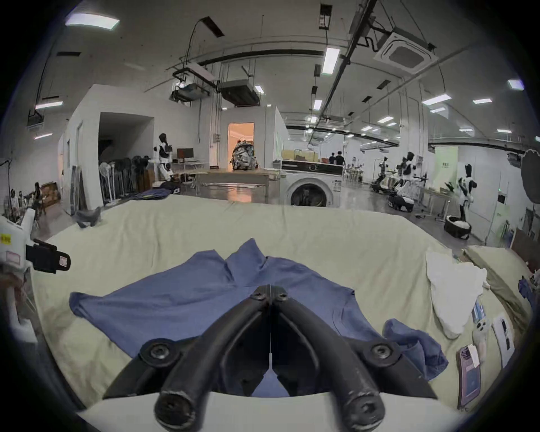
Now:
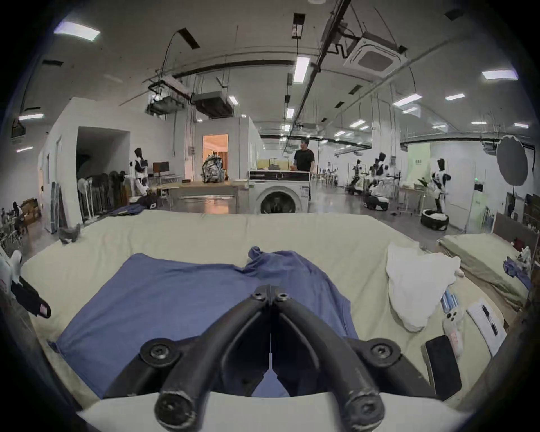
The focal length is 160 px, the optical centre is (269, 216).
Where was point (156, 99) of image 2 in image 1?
[181, 87]
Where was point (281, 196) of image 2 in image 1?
[311, 189]
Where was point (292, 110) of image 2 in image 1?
[319, 101]
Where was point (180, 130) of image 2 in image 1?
[206, 117]
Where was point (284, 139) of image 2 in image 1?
[310, 131]
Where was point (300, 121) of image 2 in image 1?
[327, 114]
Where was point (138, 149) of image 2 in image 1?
[163, 135]
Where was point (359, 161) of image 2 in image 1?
[385, 158]
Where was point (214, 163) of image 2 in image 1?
[244, 150]
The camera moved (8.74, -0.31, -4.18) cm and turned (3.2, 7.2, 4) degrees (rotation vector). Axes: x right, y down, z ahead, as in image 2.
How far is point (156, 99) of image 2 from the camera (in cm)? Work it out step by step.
In image 1: (181, 87)
Lens distortion: too large to triangulate
Estimated depth ≈ 361.1 cm
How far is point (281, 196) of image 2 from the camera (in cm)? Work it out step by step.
In image 1: (311, 189)
Lens distortion: small
Without the rotation = (311, 189) rotated by (-3.2, -7.2, -4) degrees = (288, 197)
Parallax in x = 288 - 281 = 7 px, too small to triangulate
Estimated depth ≈ 158.0 cm
